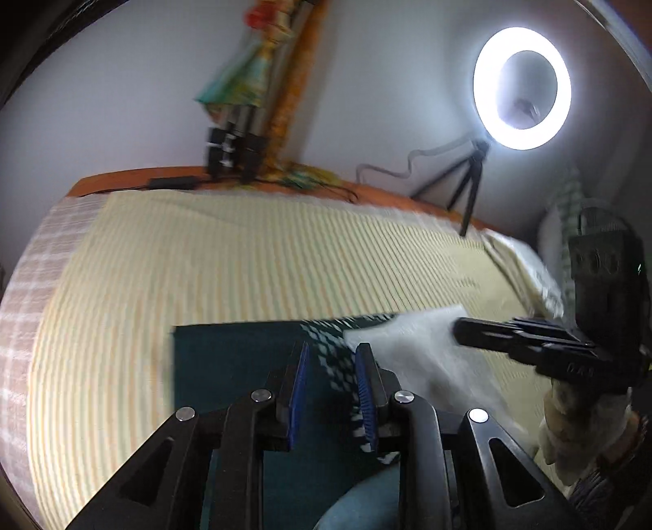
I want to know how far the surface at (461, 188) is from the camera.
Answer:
0.448 metres
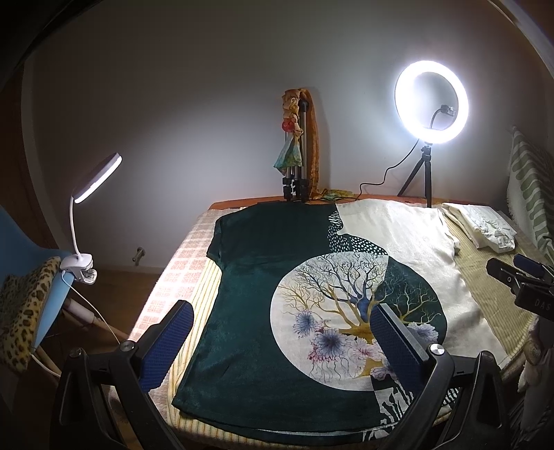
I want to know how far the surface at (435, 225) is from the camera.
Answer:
0.443 metres
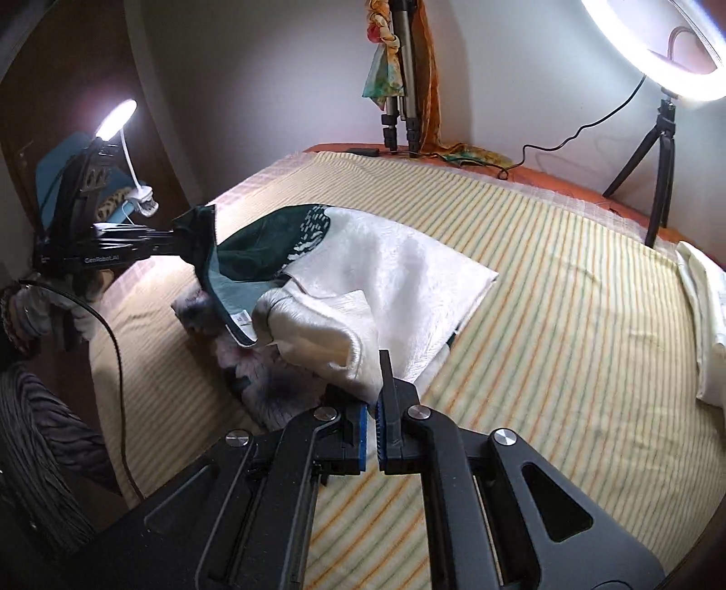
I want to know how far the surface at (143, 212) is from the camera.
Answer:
0.530 metres
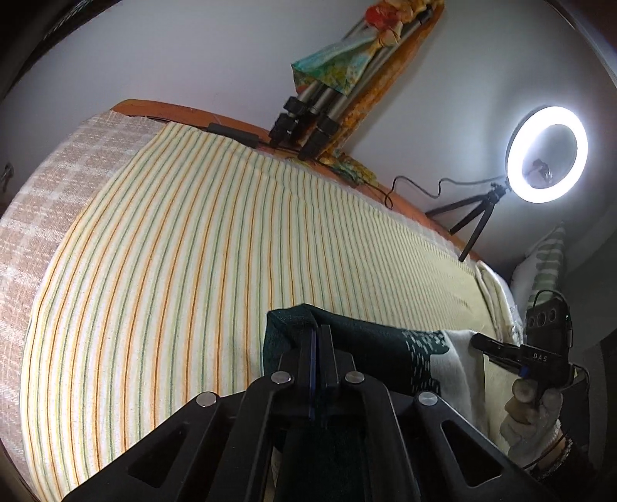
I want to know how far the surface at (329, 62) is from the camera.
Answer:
0.193 metres
